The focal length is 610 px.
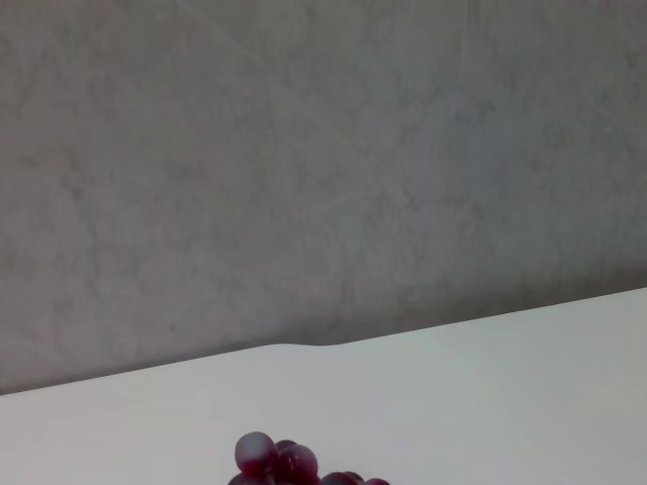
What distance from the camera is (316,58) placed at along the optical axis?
46.1cm

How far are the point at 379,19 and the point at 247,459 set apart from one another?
33.9 cm

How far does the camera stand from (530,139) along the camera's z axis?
50.2cm

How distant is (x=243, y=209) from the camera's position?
0.485m

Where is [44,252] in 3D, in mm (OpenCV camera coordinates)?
(-207, 5, 473)

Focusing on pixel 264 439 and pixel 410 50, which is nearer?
pixel 264 439

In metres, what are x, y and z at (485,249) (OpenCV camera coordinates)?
(0.143, 0.003, 0.524)

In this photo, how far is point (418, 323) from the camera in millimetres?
534

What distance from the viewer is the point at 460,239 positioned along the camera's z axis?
51.8 centimetres

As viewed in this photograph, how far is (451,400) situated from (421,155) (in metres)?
0.198

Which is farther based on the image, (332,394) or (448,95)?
(448,95)

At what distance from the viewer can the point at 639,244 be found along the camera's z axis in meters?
0.545

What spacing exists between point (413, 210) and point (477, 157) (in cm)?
6.6

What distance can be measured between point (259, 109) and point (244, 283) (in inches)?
5.50

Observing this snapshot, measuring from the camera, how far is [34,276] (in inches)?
18.78

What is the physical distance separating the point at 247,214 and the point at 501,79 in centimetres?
22.6

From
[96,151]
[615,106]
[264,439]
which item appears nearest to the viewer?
[264,439]

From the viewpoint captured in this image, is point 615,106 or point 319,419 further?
point 615,106

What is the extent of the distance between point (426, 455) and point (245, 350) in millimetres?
205

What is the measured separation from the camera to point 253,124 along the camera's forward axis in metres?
0.468

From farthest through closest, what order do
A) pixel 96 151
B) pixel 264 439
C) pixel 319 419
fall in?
1. pixel 96 151
2. pixel 319 419
3. pixel 264 439

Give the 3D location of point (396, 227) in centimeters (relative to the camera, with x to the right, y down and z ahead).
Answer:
(6.6, -1.4, 50.6)

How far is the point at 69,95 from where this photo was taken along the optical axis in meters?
0.445
